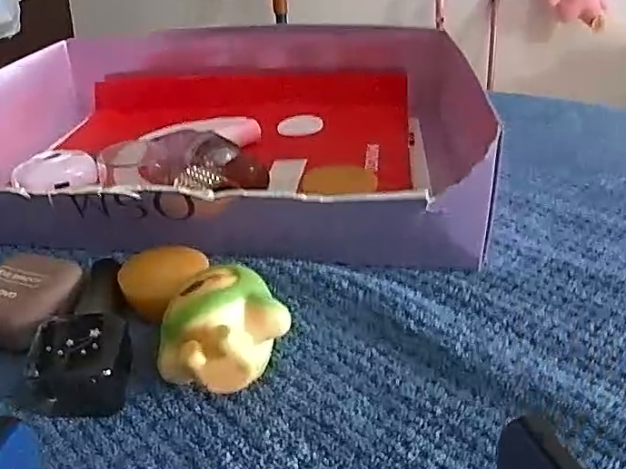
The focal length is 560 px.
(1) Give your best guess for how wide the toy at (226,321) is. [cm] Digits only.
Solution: 3.6
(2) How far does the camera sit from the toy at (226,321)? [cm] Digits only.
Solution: 17.1
